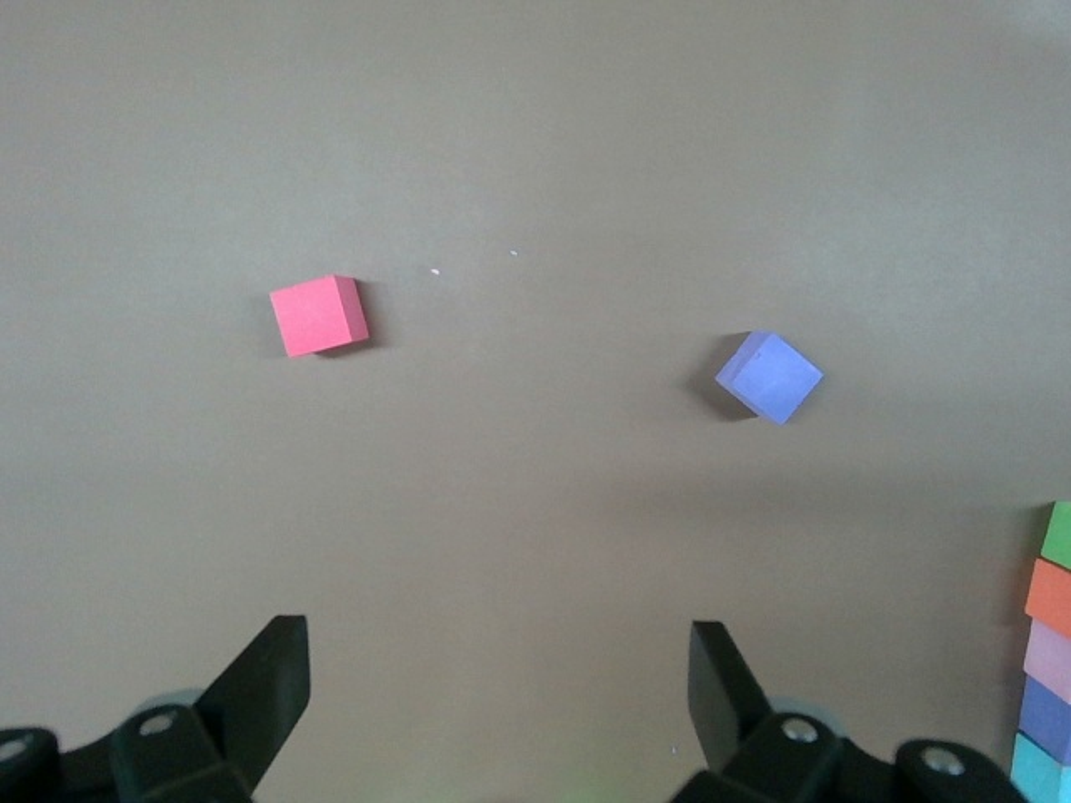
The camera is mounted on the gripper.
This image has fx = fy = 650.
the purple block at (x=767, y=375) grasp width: 7.2 cm
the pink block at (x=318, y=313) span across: 7.3 cm
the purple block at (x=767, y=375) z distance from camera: 56.9 cm
